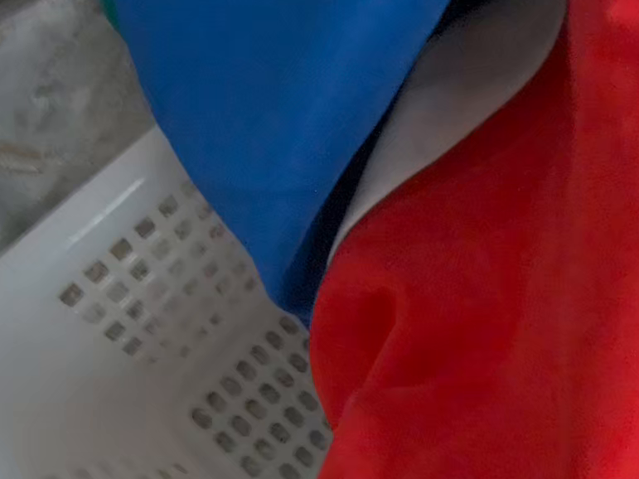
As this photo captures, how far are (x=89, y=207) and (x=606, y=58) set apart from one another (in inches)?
6.56

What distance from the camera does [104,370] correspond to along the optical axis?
0.211 m

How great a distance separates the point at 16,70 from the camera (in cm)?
33.9

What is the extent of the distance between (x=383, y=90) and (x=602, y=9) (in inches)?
1.85

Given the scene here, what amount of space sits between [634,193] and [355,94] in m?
0.061

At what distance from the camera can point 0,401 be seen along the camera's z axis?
176 mm

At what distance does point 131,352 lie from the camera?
0.723 ft

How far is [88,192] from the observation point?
0.644 feet

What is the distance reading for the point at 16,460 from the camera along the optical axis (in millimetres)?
167

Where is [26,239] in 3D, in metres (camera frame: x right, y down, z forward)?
(-0.087, 0.002, 0.193)

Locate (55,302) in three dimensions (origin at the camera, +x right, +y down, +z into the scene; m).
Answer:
(-0.080, 0.020, 0.192)

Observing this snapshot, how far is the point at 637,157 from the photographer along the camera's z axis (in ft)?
0.202

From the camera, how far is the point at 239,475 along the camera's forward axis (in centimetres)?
24.5

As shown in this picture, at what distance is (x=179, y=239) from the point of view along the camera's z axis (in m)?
0.216

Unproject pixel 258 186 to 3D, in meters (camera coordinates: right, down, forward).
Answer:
(-0.012, -0.010, 0.131)

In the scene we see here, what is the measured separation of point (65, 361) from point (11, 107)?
0.599ft

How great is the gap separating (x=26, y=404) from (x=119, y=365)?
0.039 meters
